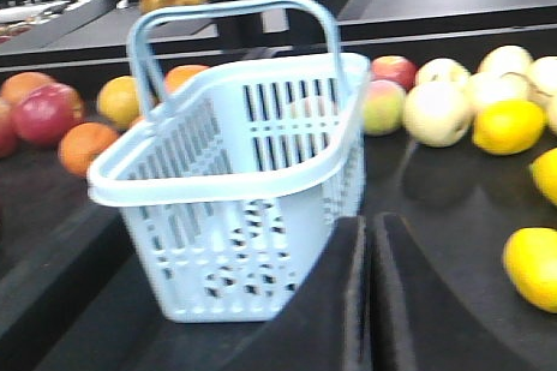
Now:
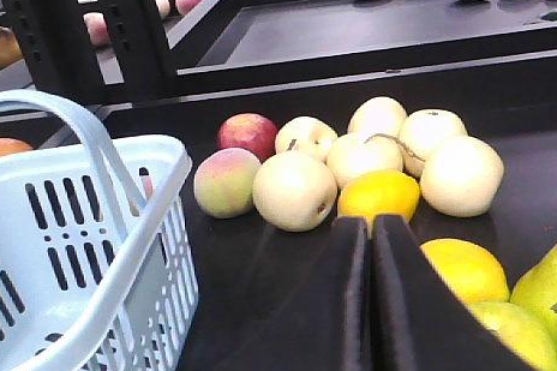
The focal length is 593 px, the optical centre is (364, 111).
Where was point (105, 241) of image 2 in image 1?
[296, 135]
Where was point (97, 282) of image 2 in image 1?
[286, 167]
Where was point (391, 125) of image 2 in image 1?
[520, 67]
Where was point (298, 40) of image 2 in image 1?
[421, 5]
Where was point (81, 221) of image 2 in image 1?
[281, 117]
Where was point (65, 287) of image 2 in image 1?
[262, 169]
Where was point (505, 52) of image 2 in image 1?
out of view
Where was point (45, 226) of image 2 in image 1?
[254, 119]
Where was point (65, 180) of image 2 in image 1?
[271, 84]
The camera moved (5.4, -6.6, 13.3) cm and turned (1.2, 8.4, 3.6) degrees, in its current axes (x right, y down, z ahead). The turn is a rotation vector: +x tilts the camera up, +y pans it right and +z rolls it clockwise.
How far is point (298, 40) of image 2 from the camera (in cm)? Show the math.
In image 1: (421, 5)
Lens distortion: small
Corrected for the turn = (421, 5) rotated by (-1.2, -8.4, -3.6) degrees = (328, 17)
Parallax in x = 328 - 298 = 30 px
Pixels from centre = 328 - 364 = -36 px
Depth = (focal length * move right - pixels from centre * move ahead) / parallax = (593 * 5.4 - (-36) * 13.3) / 30 = (3202.2 - (-478.8)) / 30 = 3681 / 30 = 122.7 cm
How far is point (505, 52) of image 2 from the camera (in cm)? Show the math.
In image 1: out of view, so can't triangulate
Depth by eye ≈ 89.6 cm
